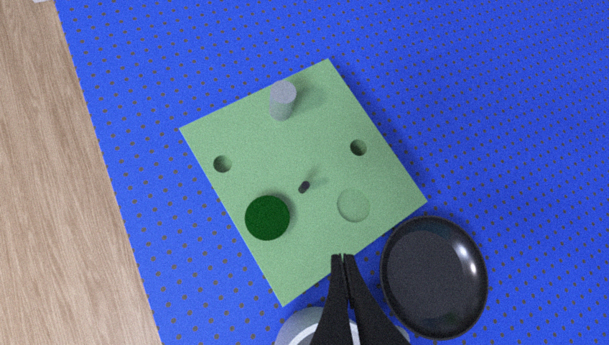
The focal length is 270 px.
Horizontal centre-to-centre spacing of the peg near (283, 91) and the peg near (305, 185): 0.09 m
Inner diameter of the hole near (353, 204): 0.03 m
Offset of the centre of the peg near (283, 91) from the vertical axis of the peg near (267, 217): 0.11 m
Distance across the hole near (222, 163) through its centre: 0.02 m
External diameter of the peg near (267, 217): 0.04 m
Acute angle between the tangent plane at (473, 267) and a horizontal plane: 46°
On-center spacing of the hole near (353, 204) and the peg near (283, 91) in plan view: 0.12 m
